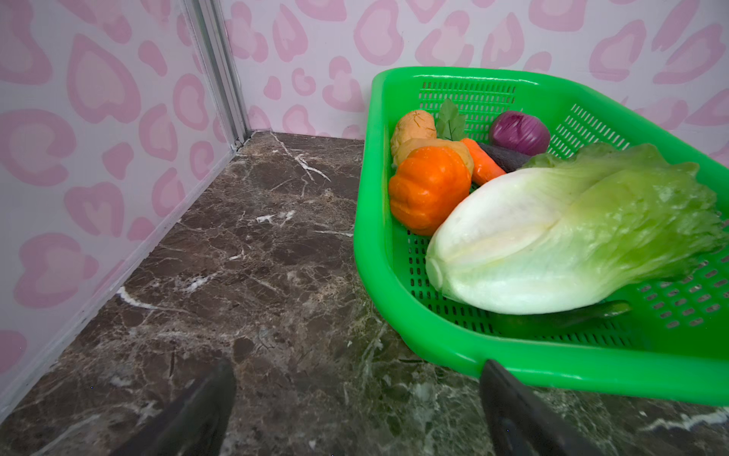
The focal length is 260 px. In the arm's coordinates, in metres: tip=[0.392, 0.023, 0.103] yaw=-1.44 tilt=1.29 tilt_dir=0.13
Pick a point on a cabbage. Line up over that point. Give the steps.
Cabbage: pixel (606, 219)
Going straight down, the gripper lands at: (349, 435)
Gap right in the image ≈ 0.142 m
Gap up in the image ≈ 0.072 m
Image right, in the arm's axes = (cos(yaw), sin(yaw)) = (cos(-1.44), sin(-1.44)) = (0.130, -0.991)
Image up, in the arm's axes = (-sin(yaw), cos(yaw)) = (0.991, 0.130)
Move = gap right * image right + gap up * image up = 0.142 * (0.130, -0.991) + 0.072 * (0.991, 0.130) = (0.090, -0.131) m
Goal = tip + move = (0.392, 0.023) + (0.090, -0.131) = (0.482, -0.108) m
Length of the move = sqrt(0.090^2 + (-0.131)^2) = 0.159 m
Lined up to begin with (within 0.02 m)? 0.159 >= 0.02, so no
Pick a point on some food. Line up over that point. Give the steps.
Food: pixel (429, 186)
Going straight down, the gripper lands at: (349, 435)
Gap right in the image ≈ 0.066 m
Gap up in the image ≈ 0.151 m
Image right, in the arm's axes = (cos(yaw), sin(yaw)) = (cos(-1.44), sin(-1.44)) = (0.130, -0.991)
Image up, in the arm's axes = (-sin(yaw), cos(yaw)) = (0.991, 0.130)
Move = gap right * image right + gap up * image up = 0.066 * (0.130, -0.991) + 0.151 * (0.991, 0.130) = (0.158, -0.046) m
Goal = tip + move = (0.392, 0.023) + (0.158, -0.046) = (0.550, -0.023) m
Length of the move = sqrt(0.158^2 + (-0.046)^2) = 0.165 m
Lined up to begin with (within 0.02 m)? 0.165 >= 0.02, so no
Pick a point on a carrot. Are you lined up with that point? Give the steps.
Carrot: pixel (487, 170)
Going straight down, the gripper lands at: (349, 435)
Gap right in the image ≈ 0.154 m
Gap up in the image ≈ 0.217 m
Image right, in the arm's axes = (cos(yaw), sin(yaw)) = (cos(-1.44), sin(-1.44)) = (0.130, -0.991)
Image up, in the arm's axes = (-sin(yaw), cos(yaw)) = (0.991, 0.130)
Move = gap right * image right + gap up * image up = 0.154 * (0.130, -0.991) + 0.217 * (0.991, 0.130) = (0.235, -0.124) m
Goal = tip + move = (0.392, 0.023) + (0.235, -0.124) = (0.627, -0.101) m
Length of the move = sqrt(0.235^2 + (-0.124)^2) = 0.266 m
Lined up (within 0.02 m)? 0.266 >= 0.02, so no
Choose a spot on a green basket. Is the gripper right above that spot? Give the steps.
Green basket: pixel (649, 363)
Going straight down, the gripper lands at: (349, 435)
Gap right in the image ≈ 0.122 m
Gap up in the image ≈ 0.006 m
Image right, in the arm's axes = (cos(yaw), sin(yaw)) = (cos(-1.44), sin(-1.44)) = (0.130, -0.991)
Image up, in the arm's axes = (-sin(yaw), cos(yaw)) = (0.991, 0.130)
Move = gap right * image right + gap up * image up = 0.122 * (0.130, -0.991) + 0.006 * (0.991, 0.130) = (0.022, -0.120) m
Goal = tip + move = (0.392, 0.023) + (0.022, -0.120) = (0.414, -0.097) m
Length of the move = sqrt(0.022^2 + (-0.120)^2) = 0.122 m
Lined up (within 0.02 m)? 0.122 >= 0.02, so no
